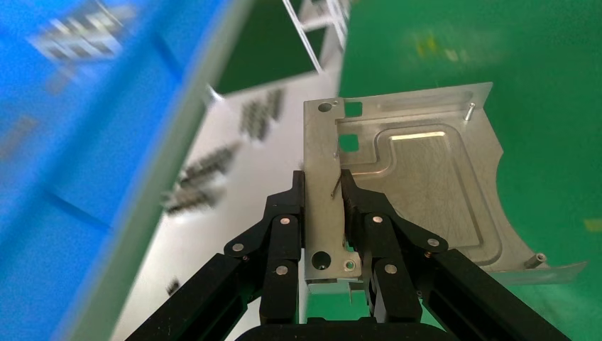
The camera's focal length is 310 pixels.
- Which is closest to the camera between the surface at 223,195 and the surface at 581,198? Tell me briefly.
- It looks like the surface at 581,198 is nearer.
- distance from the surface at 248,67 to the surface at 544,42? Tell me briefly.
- Approximately 2.110 m.
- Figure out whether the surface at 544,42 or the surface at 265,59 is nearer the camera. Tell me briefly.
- the surface at 544,42
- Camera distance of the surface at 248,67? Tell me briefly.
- 2.327 m, roughly.
